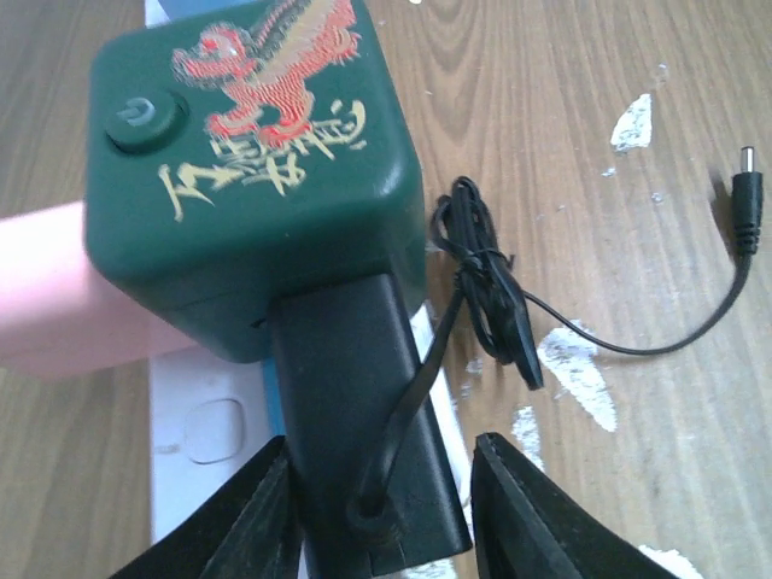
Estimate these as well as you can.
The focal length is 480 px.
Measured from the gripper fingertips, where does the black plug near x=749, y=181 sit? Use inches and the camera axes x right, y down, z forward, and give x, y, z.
(4.6, -2.8, 2.2)
